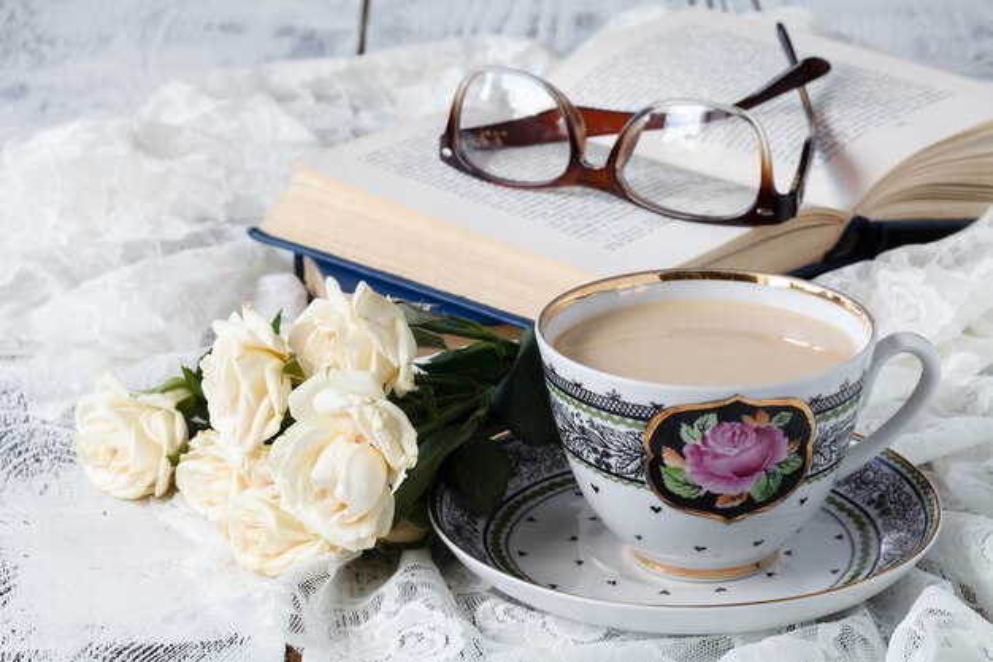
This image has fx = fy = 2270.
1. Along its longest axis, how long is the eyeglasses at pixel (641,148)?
14.7 cm
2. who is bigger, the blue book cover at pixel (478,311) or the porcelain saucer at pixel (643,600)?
The blue book cover
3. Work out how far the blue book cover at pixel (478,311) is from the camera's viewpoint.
81.2 cm
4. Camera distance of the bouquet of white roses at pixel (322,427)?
63.2 cm
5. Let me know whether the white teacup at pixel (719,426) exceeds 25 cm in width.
No
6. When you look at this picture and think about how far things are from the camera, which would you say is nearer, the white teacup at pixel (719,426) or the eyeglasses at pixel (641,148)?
The white teacup
